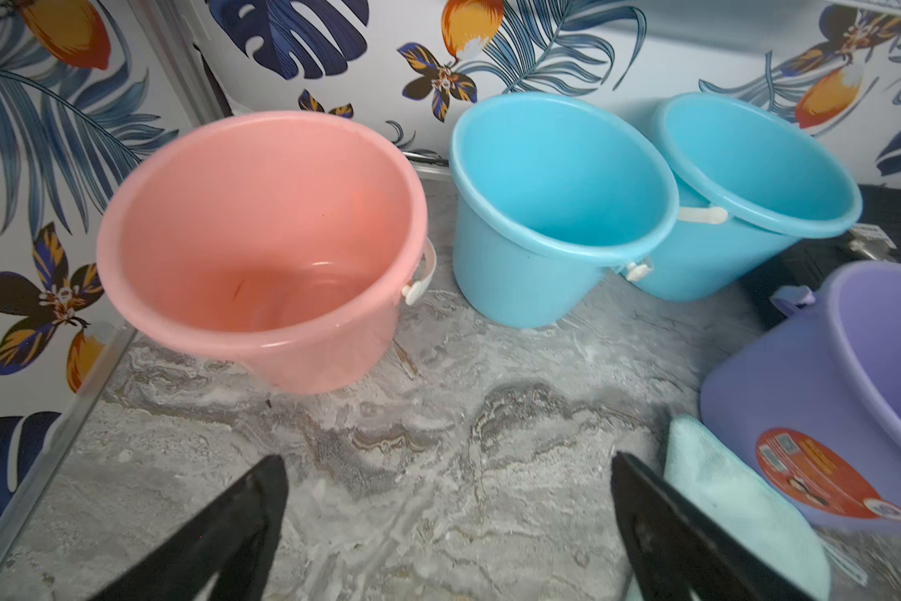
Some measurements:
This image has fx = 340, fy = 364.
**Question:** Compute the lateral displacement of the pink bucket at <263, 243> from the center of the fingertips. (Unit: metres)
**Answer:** left 0.194

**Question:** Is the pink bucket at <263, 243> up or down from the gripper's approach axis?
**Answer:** down

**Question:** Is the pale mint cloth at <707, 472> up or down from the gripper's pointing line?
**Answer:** down

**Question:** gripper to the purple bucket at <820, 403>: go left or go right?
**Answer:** right

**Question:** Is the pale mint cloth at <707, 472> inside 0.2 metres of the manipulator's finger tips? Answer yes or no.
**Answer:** no

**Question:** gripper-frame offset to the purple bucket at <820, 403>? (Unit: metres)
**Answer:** right 0.275, down 0.099, forward 0.124

